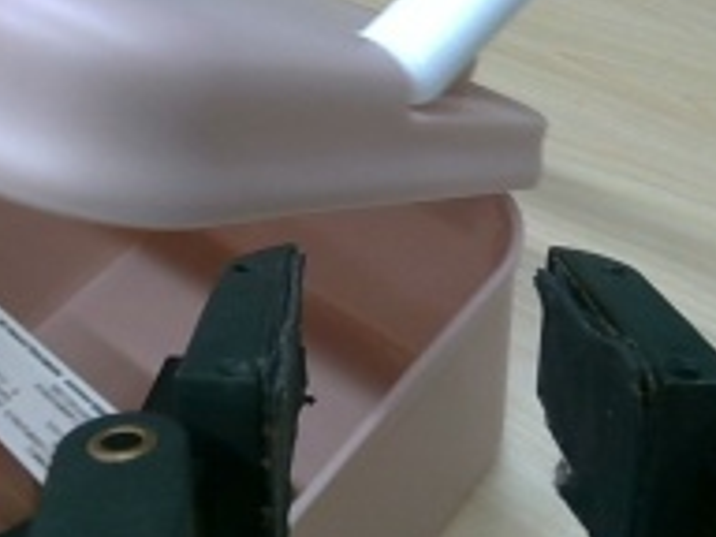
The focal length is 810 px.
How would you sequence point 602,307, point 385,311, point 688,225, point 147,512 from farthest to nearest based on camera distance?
point 688,225, point 385,311, point 602,307, point 147,512

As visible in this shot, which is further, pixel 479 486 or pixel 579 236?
pixel 579 236

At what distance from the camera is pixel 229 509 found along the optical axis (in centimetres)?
7.6

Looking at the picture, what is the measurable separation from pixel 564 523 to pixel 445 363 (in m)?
0.124

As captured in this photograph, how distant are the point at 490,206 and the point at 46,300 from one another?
23.1cm

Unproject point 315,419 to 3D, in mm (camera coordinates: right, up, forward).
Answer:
(-18, -62, 333)

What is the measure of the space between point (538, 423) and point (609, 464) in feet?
0.817

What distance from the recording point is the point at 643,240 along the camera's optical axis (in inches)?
14.48

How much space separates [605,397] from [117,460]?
4.6 cm

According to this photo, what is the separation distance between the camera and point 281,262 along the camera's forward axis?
0.096 meters

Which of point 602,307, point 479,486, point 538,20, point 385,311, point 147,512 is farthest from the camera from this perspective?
point 538,20

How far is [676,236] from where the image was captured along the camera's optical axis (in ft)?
1.205

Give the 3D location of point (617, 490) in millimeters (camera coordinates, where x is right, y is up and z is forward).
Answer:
(25, -21, 77)

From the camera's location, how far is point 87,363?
14.36 inches

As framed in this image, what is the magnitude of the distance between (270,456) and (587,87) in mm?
399

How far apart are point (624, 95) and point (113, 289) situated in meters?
0.280

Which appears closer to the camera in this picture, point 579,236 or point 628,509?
point 628,509

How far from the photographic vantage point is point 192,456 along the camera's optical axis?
0.068m

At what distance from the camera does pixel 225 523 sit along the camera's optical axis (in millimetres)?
76

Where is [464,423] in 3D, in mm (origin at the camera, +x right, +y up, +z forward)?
(32, -47, 249)

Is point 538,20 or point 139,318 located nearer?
point 139,318

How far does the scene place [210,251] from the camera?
388mm

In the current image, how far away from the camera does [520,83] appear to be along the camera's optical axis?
44.4 centimetres
